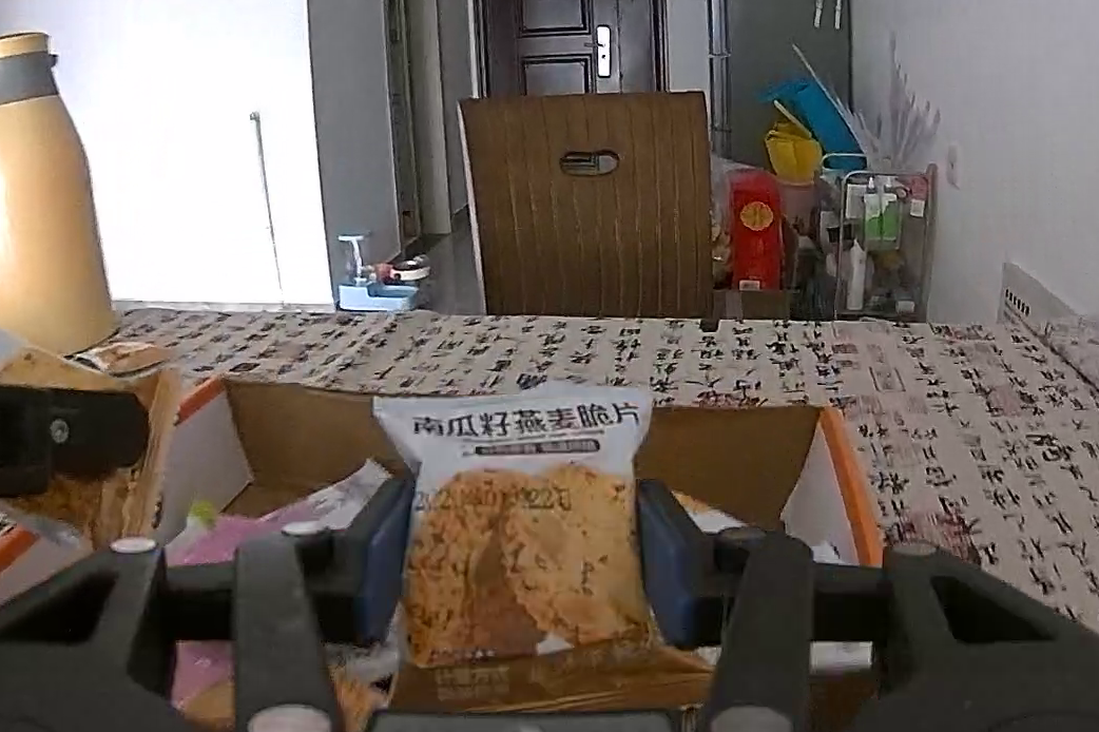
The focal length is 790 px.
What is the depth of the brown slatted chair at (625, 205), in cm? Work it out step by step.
Physical span ≈ 36.8 cm
Edge pixels: (474, 209), (710, 204)
Apparent span = sqrt((710 - 474)^2 + (209 - 204)^2) = 236 px
Distance = focal length * physical span / apparent span = 790 * 36.8 / 236 = 123.2 cm
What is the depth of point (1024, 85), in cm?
123.2
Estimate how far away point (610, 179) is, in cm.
119.6
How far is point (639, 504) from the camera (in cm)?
12.9
